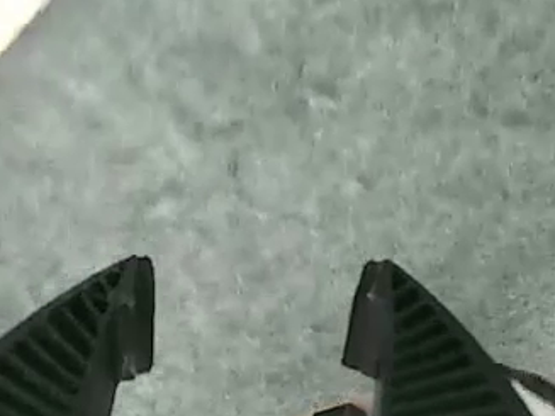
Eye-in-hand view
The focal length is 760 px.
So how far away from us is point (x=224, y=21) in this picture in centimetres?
Approx. 20 centimetres
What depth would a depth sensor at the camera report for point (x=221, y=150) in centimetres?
Approx. 21 centimetres
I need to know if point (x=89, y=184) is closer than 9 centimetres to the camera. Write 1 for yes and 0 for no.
0
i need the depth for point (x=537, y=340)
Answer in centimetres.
Approx. 25 centimetres
